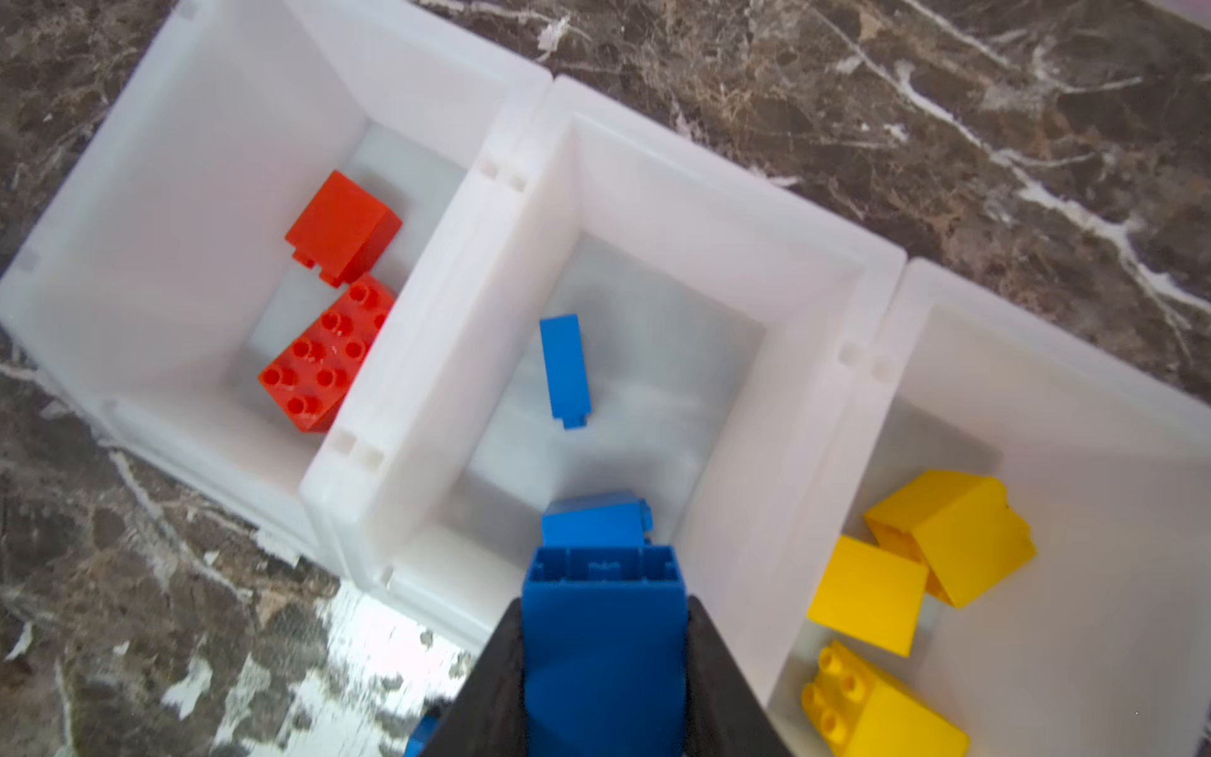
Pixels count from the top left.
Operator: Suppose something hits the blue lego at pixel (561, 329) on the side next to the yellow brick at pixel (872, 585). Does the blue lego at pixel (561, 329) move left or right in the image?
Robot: left
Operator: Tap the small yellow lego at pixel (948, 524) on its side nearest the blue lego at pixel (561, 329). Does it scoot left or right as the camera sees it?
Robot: right
